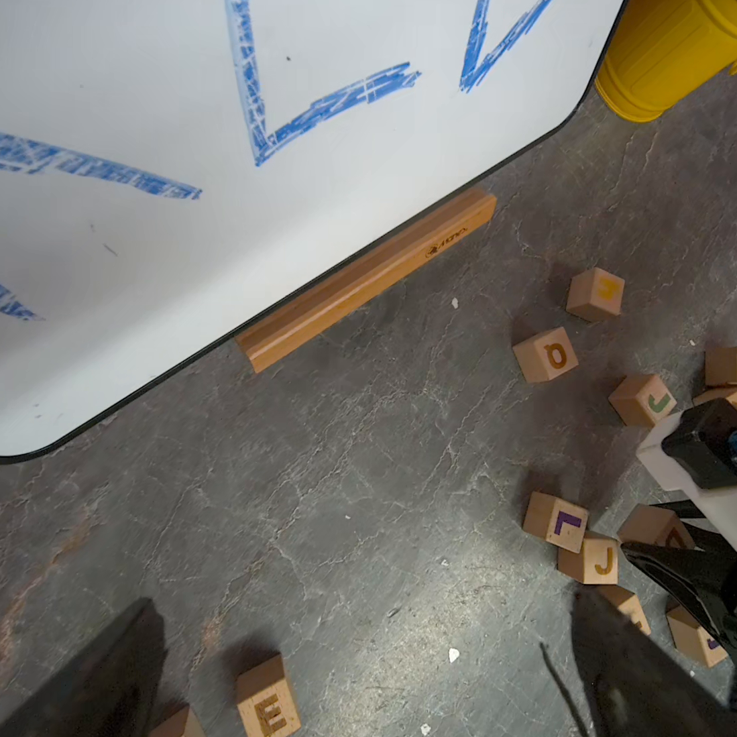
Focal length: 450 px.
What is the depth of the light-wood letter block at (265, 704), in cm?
24.5
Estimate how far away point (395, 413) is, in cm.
33.3
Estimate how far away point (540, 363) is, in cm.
33.8
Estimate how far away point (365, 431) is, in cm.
32.6
